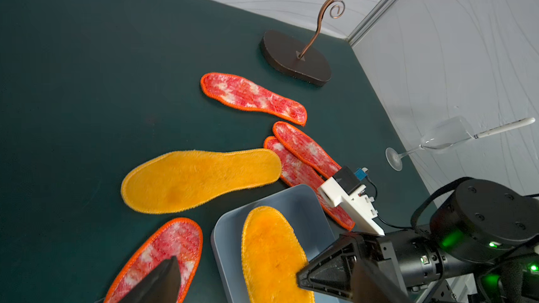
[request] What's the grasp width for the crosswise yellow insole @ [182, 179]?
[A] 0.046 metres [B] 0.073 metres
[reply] B
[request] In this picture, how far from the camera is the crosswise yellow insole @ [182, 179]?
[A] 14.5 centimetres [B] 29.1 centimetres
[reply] B
